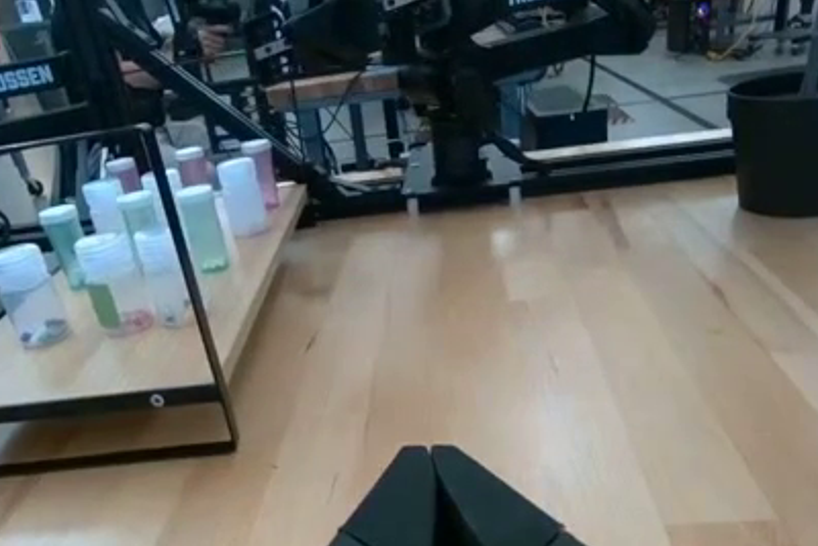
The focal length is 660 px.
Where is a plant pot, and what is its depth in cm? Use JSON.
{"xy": [802, 138], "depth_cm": 51.6}
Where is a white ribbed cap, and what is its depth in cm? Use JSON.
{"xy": [17, 264], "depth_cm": 41.1}
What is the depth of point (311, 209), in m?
0.74
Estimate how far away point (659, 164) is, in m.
0.69
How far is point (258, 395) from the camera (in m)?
0.42
